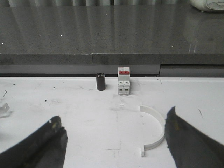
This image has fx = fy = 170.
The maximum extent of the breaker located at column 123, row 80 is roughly 0.08 m.
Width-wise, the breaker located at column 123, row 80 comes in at 0.04 m.
